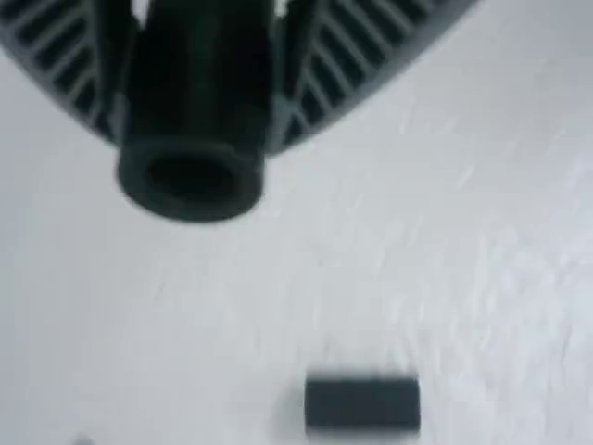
Compute the depth of the spot at (475, 22) in camera coordinates.
A: 13.3cm B: 9.2cm C: 27.6cm D: 19.1cm
=> C: 27.6cm
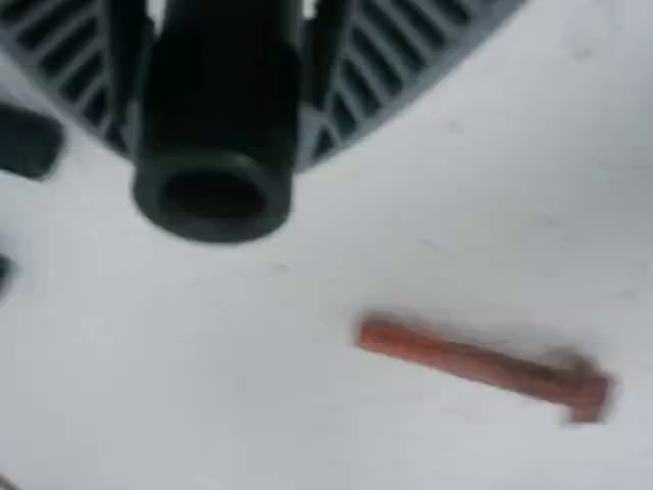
Compute the depth of the black sleeve at (215, 153) in camera coordinates.
A: 13.8cm B: 5.5cm C: 21.9cm D: 8.7cm
=> B: 5.5cm
